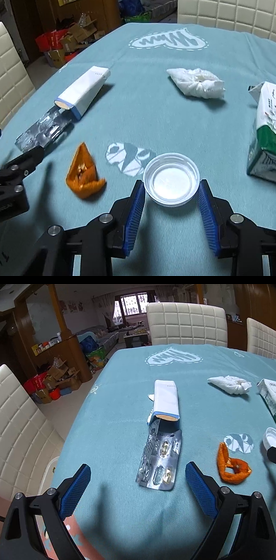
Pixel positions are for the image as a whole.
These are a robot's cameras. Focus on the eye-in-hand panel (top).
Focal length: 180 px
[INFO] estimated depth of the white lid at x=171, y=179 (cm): 12.6
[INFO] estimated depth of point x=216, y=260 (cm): 9.5
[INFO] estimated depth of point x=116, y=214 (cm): 8.4
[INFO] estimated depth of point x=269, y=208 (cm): 10.7
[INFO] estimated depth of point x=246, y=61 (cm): 25.1
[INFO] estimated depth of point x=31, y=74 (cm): 242.4
